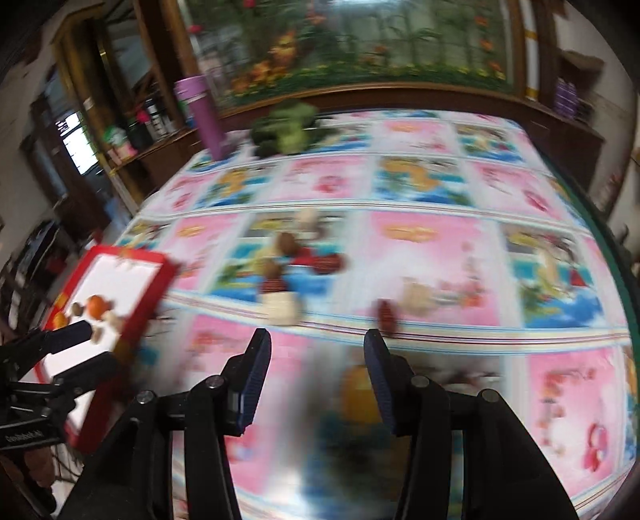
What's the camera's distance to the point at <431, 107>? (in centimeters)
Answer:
approx. 87.3 cm
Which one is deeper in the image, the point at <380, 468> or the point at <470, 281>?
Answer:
the point at <470, 281>
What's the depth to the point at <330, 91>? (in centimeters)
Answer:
approx. 93.8 cm
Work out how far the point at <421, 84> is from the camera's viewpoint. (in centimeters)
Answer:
approx. 81.9 cm
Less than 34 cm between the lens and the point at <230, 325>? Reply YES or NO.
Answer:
YES
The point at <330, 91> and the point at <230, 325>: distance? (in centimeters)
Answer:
approx. 117.0 cm
